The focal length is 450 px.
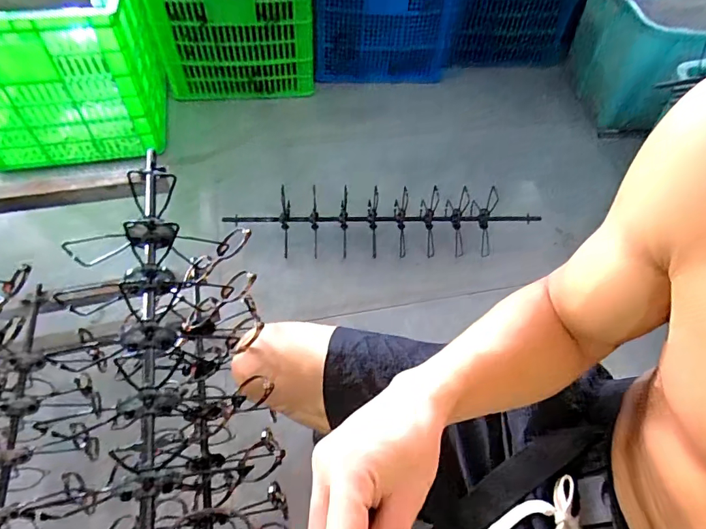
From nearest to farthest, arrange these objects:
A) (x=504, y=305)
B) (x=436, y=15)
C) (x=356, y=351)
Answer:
(x=504, y=305)
(x=356, y=351)
(x=436, y=15)

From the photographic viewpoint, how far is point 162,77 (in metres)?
1.592

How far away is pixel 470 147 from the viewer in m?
1.916

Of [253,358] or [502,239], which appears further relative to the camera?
[502,239]

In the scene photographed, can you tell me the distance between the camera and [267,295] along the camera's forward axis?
109.3 centimetres

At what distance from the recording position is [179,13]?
1527mm

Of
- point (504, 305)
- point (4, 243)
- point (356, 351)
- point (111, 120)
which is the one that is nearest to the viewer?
point (504, 305)

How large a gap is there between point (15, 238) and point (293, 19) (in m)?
1.355

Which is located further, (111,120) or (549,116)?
(549,116)

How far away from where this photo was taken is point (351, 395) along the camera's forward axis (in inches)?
18.98

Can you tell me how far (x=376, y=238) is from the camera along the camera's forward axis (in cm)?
114.3

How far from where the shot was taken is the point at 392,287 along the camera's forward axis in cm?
110.5

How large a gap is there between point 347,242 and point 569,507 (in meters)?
0.829

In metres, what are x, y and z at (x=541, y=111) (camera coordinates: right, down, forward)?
(0.731, -0.591, 1.717)

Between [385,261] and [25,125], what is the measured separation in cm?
102.2

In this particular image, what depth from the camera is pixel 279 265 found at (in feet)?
3.715

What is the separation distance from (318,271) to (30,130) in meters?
0.872

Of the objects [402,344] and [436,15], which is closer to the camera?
[402,344]

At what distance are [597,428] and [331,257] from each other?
79.7 cm

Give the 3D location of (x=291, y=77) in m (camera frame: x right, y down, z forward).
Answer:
(-0.255, -0.782, 1.898)

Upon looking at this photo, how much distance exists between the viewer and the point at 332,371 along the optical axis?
1.585 ft

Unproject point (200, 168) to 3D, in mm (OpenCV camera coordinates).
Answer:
(-534, -337, 1607)

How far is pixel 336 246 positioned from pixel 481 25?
1553 mm
